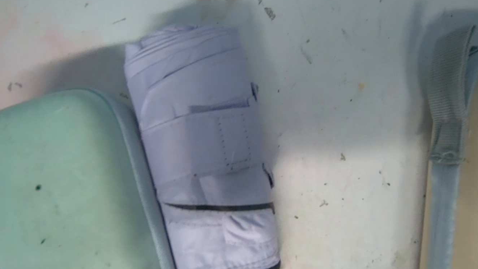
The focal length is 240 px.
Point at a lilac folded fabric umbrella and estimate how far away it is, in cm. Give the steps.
Pixel: (201, 145)
Opposite edges: (155, 187), (264, 159)
Span in the image = sqrt((264 - 155)^2 + (187 - 159)^2) = 113 px
Actual span: about 6.1 cm
Distance = focal length * actual span / span in the image = 240 * 6.1 / 113 = 13.0 cm
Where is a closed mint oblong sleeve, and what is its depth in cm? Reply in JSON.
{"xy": [58, 183], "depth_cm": 11.9}
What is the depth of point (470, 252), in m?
0.136
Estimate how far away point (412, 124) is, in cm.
16.5
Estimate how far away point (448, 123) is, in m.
0.147
